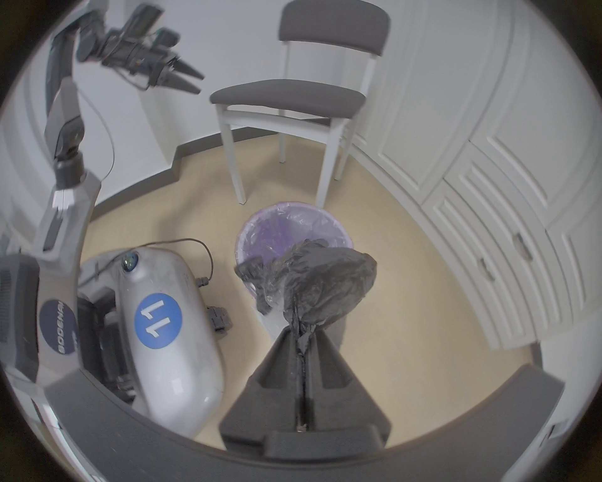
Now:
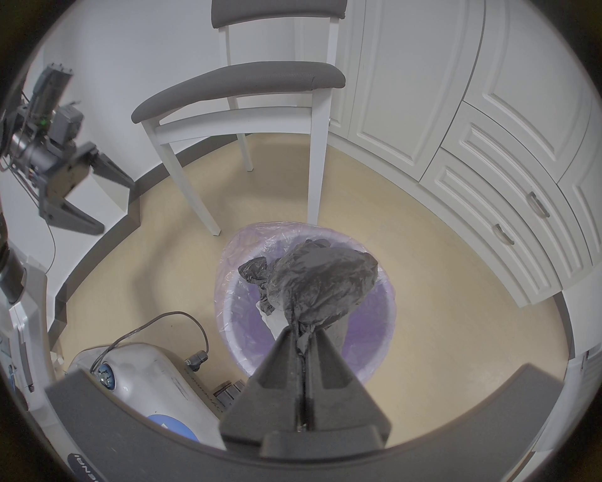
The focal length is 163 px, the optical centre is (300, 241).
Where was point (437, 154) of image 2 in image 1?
[439, 184]
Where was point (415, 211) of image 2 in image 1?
[410, 230]
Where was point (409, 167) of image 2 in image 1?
[414, 191]
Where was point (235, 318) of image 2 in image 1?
[246, 242]
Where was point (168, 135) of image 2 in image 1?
[231, 119]
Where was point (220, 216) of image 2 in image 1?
[248, 190]
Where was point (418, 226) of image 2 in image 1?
[409, 242]
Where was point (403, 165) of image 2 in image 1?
[410, 188]
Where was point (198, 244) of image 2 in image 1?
[225, 207]
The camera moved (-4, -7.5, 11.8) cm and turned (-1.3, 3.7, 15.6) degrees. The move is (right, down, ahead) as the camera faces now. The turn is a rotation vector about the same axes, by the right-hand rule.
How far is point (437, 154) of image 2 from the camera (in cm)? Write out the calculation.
Match in image 1: (439, 184)
Lens distortion: too large to triangulate
Depth by eye ≈ 43.9 cm
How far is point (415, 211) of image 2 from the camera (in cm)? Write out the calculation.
Match in image 1: (410, 230)
Lens distortion: too large to triangulate
Depth by eye ≈ 59.5 cm
